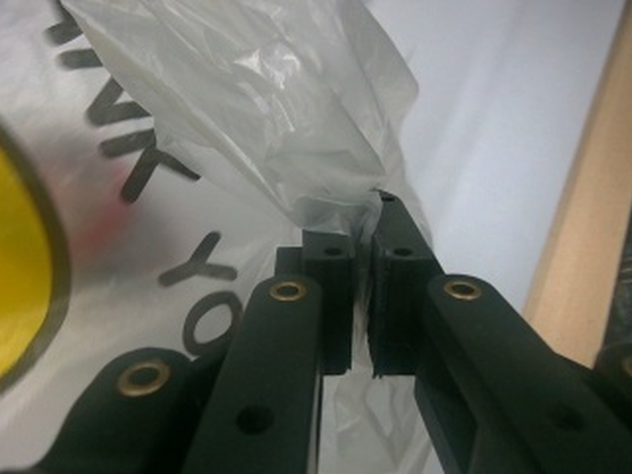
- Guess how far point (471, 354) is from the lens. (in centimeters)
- 6.0 centimeters
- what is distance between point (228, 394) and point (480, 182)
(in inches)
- 9.0 inches
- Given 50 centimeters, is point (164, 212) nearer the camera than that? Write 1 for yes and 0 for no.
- 1
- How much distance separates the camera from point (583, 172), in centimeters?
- 25.2 centimeters
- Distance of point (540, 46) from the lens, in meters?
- 0.295 meters
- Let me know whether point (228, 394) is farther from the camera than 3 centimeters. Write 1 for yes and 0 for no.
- 1
